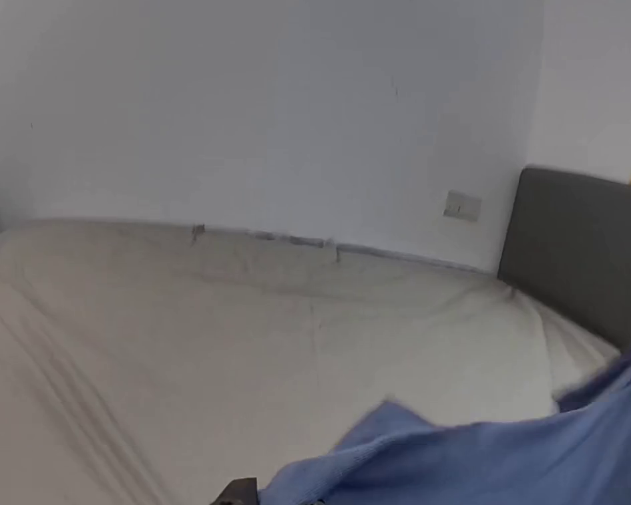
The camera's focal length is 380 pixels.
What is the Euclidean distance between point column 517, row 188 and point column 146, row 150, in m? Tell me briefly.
~1.50 m
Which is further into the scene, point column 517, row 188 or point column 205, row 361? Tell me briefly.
That would be point column 517, row 188.
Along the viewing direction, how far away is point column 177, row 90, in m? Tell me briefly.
I'd estimate 1.24 m.
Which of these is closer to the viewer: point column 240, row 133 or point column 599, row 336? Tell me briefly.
Point column 599, row 336 is closer.
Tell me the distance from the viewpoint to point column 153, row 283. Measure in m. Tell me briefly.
I'd say 0.79 m.
